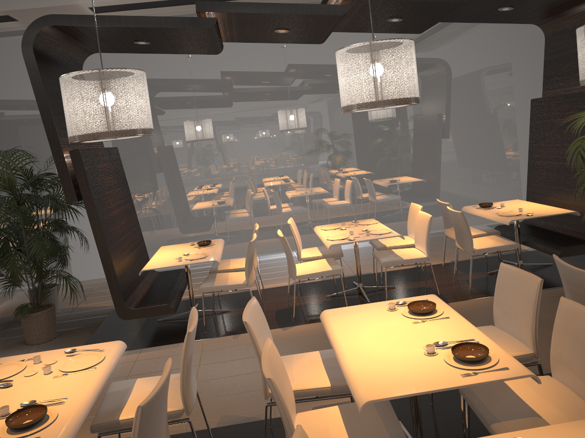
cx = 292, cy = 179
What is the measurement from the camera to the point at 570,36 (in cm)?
593

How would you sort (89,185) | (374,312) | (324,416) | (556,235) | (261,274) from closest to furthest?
(324,416) → (374,312) → (89,185) → (556,235) → (261,274)

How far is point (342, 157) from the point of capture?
7.91 meters

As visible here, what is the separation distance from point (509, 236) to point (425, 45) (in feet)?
11.0

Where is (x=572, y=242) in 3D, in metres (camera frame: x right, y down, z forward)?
(2.95, 0.67, 5.33)

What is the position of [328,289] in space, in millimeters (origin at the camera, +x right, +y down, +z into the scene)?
(431, 1311, 6003)

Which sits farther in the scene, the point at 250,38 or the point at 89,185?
the point at 250,38

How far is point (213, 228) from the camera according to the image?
7.81m

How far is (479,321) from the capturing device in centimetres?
455

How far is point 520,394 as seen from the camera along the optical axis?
2462 mm

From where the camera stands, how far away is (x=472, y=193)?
26.7ft

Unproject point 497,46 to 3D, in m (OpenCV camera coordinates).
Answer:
(3.26, -2.11, 8.01)

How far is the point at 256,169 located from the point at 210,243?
2231 mm

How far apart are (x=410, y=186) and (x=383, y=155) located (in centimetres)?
68

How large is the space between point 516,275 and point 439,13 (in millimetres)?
3202

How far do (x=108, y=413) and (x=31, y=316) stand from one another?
3023mm

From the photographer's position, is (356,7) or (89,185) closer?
(89,185)

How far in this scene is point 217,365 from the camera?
429 cm

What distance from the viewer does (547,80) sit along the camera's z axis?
6375 mm

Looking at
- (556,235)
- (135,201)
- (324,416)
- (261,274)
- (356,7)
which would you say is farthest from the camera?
(135,201)

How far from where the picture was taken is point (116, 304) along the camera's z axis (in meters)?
4.80

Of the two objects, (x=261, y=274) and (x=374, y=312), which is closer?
(x=374, y=312)

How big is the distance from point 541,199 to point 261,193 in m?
3.91
